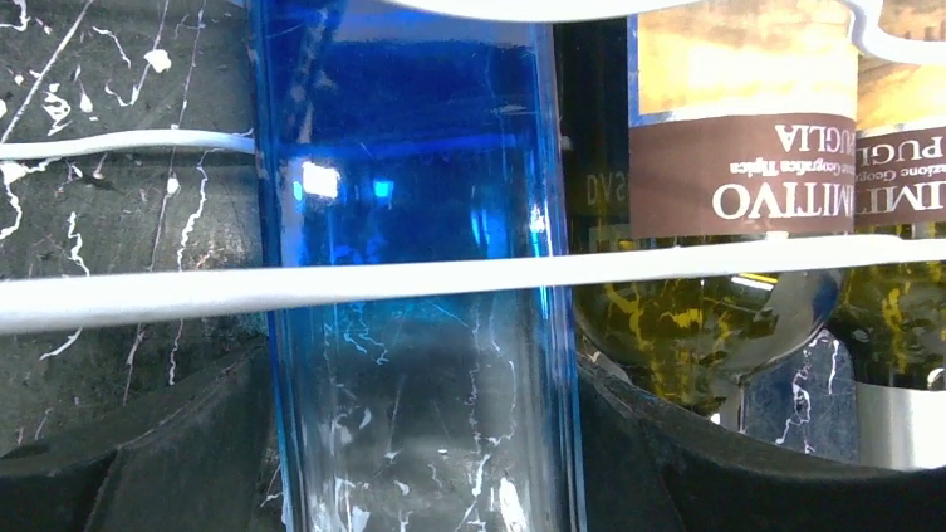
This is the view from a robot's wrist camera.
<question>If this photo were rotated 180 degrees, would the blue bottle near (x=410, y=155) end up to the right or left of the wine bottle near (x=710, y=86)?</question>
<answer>right</answer>
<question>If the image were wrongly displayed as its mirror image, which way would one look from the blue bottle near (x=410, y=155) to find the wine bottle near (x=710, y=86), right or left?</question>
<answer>left</answer>
